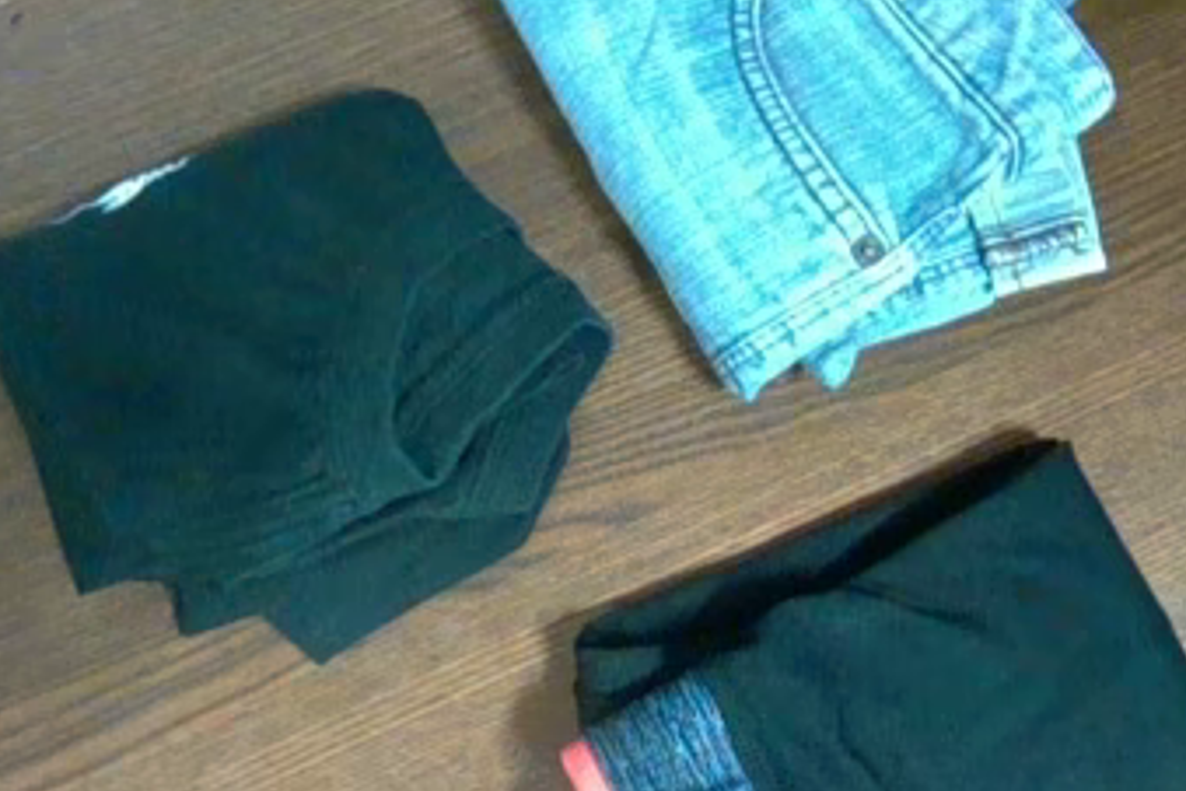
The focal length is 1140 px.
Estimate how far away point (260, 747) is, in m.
0.35
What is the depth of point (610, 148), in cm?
35.1
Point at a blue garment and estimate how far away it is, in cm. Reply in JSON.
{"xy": [827, 75], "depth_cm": 35.0}
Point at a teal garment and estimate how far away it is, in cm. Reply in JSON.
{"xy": [299, 344], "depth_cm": 33.6}
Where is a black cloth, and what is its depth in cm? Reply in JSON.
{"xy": [991, 757], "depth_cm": 33.5}
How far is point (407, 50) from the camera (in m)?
0.39
